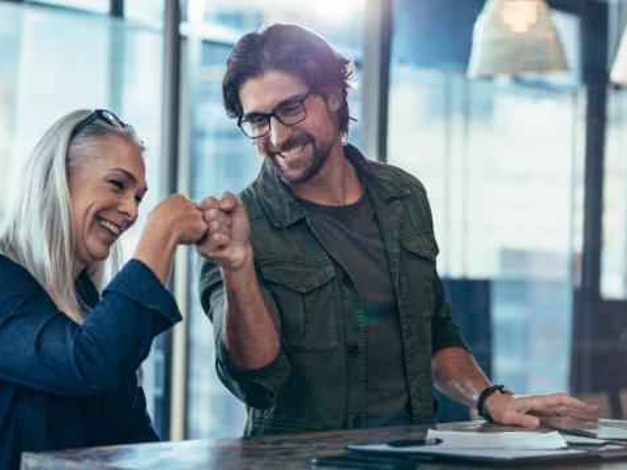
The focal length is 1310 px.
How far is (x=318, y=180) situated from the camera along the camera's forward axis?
2660mm

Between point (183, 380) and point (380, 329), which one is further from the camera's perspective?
point (183, 380)

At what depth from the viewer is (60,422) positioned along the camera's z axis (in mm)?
2109

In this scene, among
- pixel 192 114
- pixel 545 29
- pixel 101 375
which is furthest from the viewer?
pixel 192 114

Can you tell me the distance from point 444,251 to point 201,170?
3.99ft

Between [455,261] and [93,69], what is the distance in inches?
72.4

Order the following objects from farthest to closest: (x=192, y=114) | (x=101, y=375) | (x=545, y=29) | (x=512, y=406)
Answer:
(x=192, y=114) > (x=545, y=29) > (x=512, y=406) > (x=101, y=375)

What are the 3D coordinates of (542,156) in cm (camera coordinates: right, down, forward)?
(72, -25, 415)

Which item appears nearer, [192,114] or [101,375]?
[101,375]

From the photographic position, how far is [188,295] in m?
5.11

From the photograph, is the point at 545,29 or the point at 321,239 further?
the point at 545,29

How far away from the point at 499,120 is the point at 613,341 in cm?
81

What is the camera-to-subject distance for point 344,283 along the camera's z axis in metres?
2.56

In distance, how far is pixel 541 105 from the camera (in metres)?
4.11

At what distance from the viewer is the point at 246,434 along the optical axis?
256 centimetres

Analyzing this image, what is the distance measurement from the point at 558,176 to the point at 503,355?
0.63 metres

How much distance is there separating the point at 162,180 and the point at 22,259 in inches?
116

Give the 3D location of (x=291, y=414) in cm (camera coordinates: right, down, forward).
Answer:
(-4, 34, 249)

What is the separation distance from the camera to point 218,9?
5.04 metres

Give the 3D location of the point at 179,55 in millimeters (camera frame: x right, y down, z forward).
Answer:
(-521, -699, 5102)

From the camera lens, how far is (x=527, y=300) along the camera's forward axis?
14.1 feet

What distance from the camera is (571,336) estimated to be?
13.5 ft

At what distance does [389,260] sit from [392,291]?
0.22 feet
